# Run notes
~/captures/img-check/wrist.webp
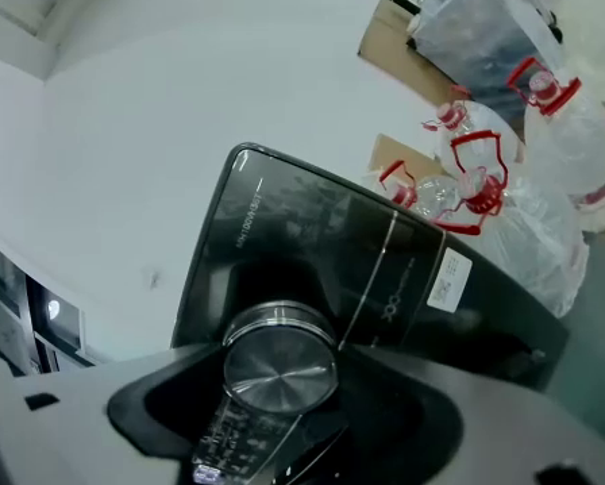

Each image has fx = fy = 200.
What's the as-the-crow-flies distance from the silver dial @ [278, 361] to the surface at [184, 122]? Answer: 96.9 centimetres
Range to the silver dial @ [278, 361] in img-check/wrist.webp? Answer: 8.8 centimetres
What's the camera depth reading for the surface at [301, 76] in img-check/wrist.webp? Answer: 75.9 centimetres
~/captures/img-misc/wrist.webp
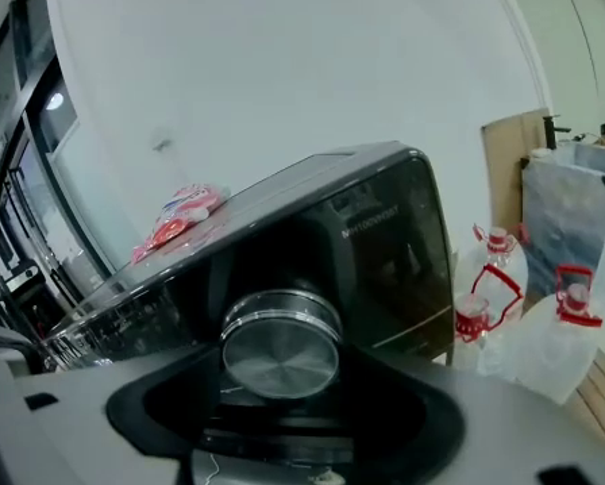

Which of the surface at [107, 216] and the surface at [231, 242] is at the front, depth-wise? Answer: The surface at [231, 242]
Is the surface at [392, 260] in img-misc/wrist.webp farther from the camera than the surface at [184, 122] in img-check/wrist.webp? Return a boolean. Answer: False
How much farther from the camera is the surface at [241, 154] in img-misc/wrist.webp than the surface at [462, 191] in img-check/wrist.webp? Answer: 44.8 centimetres
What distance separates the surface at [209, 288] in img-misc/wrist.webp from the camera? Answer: 9.5 centimetres
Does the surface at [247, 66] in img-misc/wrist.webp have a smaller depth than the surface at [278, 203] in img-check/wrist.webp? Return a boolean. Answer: False
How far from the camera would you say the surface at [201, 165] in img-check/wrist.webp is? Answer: 75.7 centimetres
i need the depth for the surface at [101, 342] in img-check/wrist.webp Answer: 80.4 centimetres
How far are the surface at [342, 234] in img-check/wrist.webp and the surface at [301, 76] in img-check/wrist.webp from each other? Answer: 98.0 centimetres
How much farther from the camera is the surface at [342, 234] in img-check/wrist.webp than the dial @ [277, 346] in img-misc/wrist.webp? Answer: 2.1 centimetres
